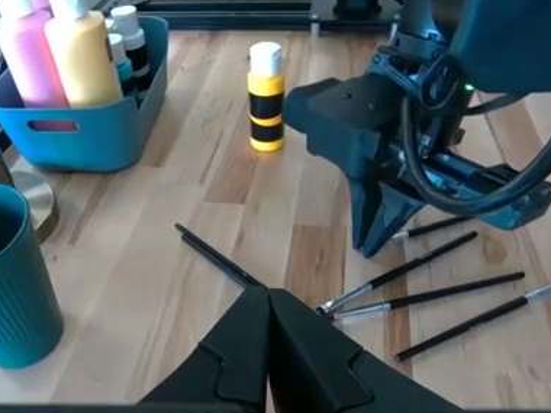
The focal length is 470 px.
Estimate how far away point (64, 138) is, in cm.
42.8
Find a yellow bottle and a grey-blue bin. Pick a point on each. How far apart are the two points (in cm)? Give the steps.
Yellow bottle: pixel (76, 31), depth ≈ 37.6 cm
Grey-blue bin: pixel (99, 147), depth ≈ 43.4 cm
Offset across the image ≈ 8.3 cm
Depth offset = 43.4 - 37.6 = 5.8 cm
Distance = √(offset across the image² + depth offset²) = √(8.3² + 5.8²) = 10.1 cm
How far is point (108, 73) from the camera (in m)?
0.407
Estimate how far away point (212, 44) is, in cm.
65.5
